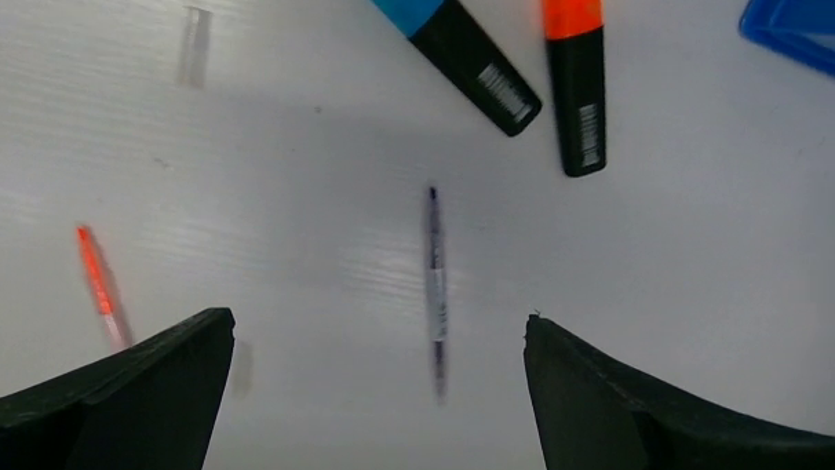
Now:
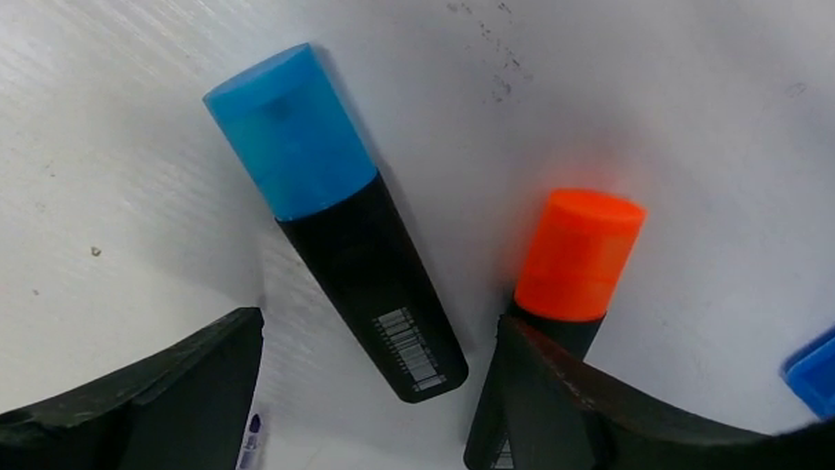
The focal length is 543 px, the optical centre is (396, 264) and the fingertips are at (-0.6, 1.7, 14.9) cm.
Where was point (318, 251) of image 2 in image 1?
[431, 47]
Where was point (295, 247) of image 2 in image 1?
[419, 49]
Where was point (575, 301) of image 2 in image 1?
[581, 19]
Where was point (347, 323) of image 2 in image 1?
[460, 89]
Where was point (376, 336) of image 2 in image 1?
[481, 90]
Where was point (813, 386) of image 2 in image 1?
[758, 22]
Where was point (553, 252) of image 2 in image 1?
out of view
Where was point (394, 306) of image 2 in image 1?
[485, 64]
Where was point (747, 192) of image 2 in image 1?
out of view
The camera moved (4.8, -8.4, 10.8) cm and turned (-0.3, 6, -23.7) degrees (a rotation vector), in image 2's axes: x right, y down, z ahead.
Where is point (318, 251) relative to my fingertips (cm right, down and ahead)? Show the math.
Match in image 1: (431, 47)
Lens distortion: small
Without the rotation = (431, 47) rotated by (0.3, -6, 23.7) degrees = (460, 66)
Shift in y = 66 - 251 = -185 px
Pixels from centre = 66 - 264 = -198 px
Depth = (focal length * move down - pixels from centre * move ahead) / shift = (543 * (-8.4) - (-198) * 10.8) / (-185) = (-4561.2 - (-2138.4)) / (-185) = -2422.8 / (-185) = 13.1 cm
Right of the camera = (x - centre x) * depth / focal length = (318 - 396) * 13.1 / 543 = -1.9 cm
Down from the camera = (y - centre y) * depth / focal length = (251 - 264) * 13.1 / 543 = -0.3 cm
Offset = (right, down, depth) - fingertips = (-1.9, -0.3, 13.1) - (-0.6, 1.7, 14.9) = (-1.3, -2.0, -1.8) cm
Is that point where the fingertips would close? no
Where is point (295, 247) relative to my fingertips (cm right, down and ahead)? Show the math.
Match in image 1: (419, 49)
Lens distortion: small
Without the rotation = (419, 49) rotated by (0.3, -6, 23.7) degrees = (448, 63)
Shift in y = 63 - 247 = -184 px
Pixels from centre = 63 - 264 = -201 px
Depth = (focal length * move down - pixels from centre * move ahead) / shift = (543 * (-8.4) - (-201) * 10.8) / (-184) = (-4561.2 - (-2170.8)) / (-184) = -2390.4 / (-184) = 13.0 cm
Right of the camera = (x - centre x) * depth / focal length = (295 - 396) * 13.0 / 543 = -2.4 cm
Down from the camera = (y - centre y) * depth / focal length = (247 - 264) * 13.0 / 543 = -0.4 cm
Offset = (right, down, depth) - fingertips = (-2.4, -0.4, 13.0) - (-0.6, 1.7, 14.9) = (-1.8, -2.1, -1.9) cm
Is that point where the fingertips would close? no
